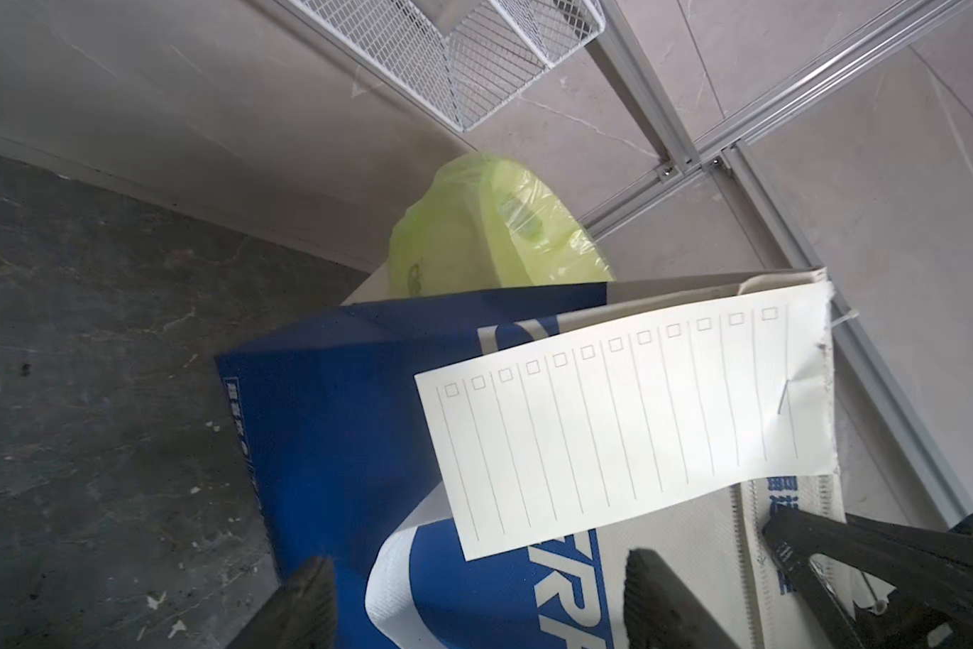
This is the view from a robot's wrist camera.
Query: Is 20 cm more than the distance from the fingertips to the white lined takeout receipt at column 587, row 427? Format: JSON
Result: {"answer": true}
